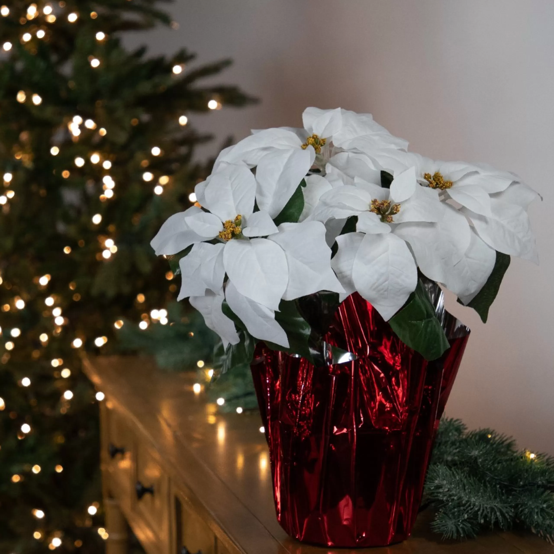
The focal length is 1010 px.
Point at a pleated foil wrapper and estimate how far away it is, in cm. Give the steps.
Location: (355, 426)
Edges: (318, 544), (426, 285)
Size in pixels = √((426 − 318)² + (544 − 285)²) = 281 px
True size ≈ 26.8 cm
Distance from the camera = focal length × true size ÷ size in pixels = 1010 × 26.8 ÷ 281 = 96.3 cm
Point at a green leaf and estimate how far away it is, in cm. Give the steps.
Location: (420, 326)
Edges: (410, 295), (434, 359)
Size in pixels = √((434 − 410)² + (359 − 295)²) = 68 px
True size ≈ 6.0 cm
Distance from the camera = focal length × true size ÷ size in pixels = 1010 × 6.0 ÷ 68 = 89.1 cm
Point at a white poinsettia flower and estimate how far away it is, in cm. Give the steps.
Location: (379, 237)
Edges: (373, 305), (397, 175)
Size in pixels = √((397 − 373)² + (305 − 175)²) = 132 px
True size ≈ 11.2 cm
Distance from the camera = focal length × true size ÷ size in pixels = 1010 × 11.2 ÷ 132 = 85.7 cm
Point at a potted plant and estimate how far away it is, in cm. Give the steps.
Location: (344, 303)
Edges: (341, 111), (351, 546)
Size in pixels = √((351 − 341)² + (546 − 111)²) = 435 px
True size ≈ 39.6 cm
Distance from the camera = focal length × true size ÷ size in pixels = 1010 × 39.6 ÷ 435 = 91.9 cm
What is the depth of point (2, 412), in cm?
229.9
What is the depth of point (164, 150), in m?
2.209
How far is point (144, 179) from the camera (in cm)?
216.7
